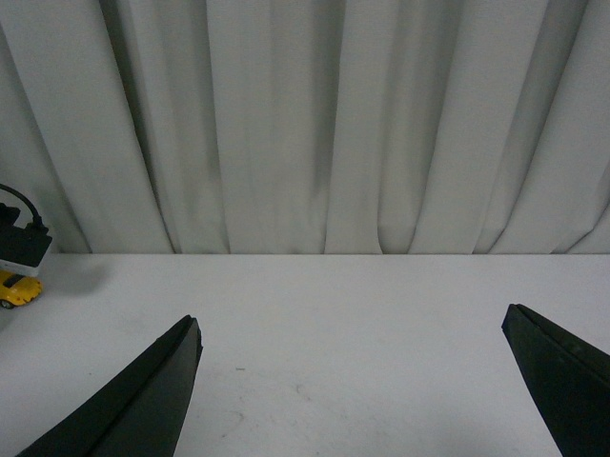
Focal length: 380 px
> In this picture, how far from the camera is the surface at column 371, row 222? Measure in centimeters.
approx. 53 cm
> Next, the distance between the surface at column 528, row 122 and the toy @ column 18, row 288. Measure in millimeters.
approx. 663 mm
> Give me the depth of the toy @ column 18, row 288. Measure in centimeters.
approx. 48 cm
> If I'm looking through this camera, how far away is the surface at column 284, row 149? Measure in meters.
approx. 0.47 m
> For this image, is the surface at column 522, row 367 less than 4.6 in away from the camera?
yes
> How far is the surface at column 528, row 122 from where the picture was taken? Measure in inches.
approx. 17 in
